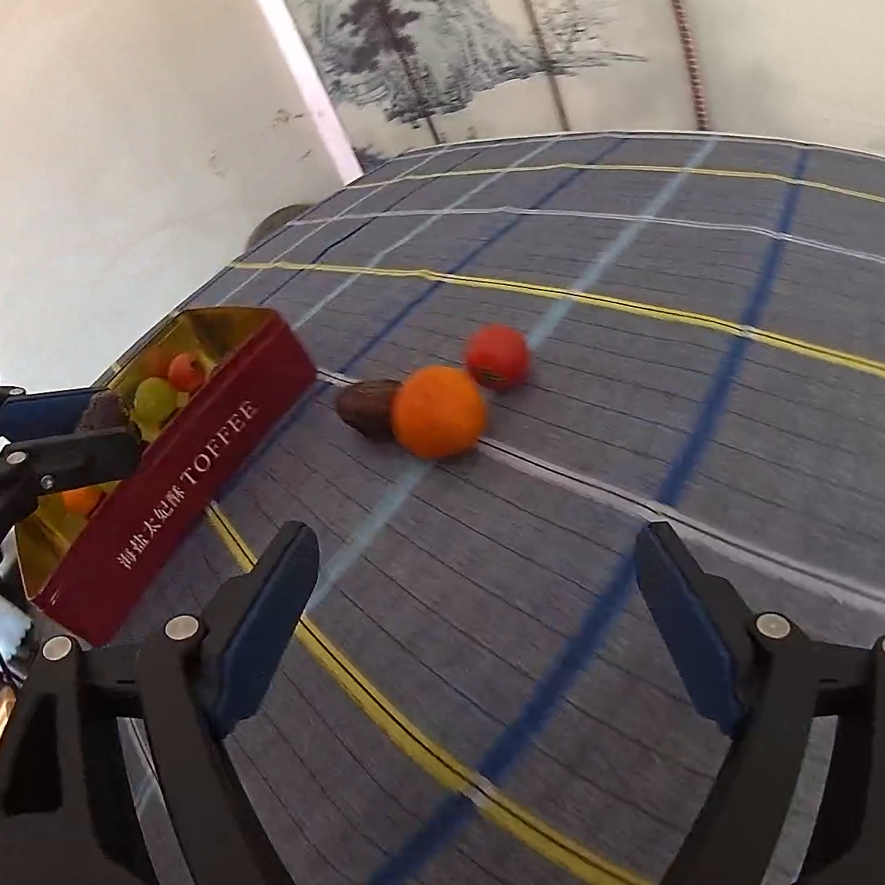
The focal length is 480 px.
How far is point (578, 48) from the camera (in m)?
0.865
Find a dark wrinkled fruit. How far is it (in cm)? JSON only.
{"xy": [363, 406], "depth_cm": 22.2}
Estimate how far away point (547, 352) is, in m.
0.246
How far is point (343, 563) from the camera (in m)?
0.188
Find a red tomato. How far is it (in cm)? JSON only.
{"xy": [498, 356], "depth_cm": 22.0}
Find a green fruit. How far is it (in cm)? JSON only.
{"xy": [154, 399], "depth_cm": 32.3}
